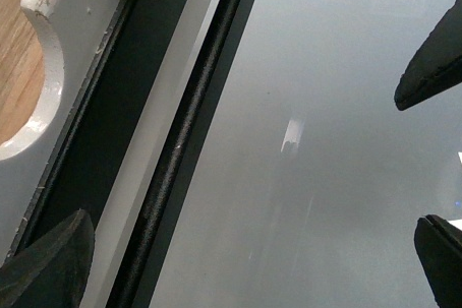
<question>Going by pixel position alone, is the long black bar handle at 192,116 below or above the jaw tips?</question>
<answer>Above</answer>
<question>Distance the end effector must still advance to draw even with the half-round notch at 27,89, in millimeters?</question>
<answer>93mm</answer>
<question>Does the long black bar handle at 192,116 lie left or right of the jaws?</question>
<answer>Left</answer>
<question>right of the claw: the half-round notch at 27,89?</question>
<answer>No</answer>
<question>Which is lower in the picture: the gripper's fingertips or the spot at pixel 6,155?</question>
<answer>The gripper's fingertips</answer>
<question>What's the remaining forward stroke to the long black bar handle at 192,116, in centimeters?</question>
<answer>2.3cm</answer>
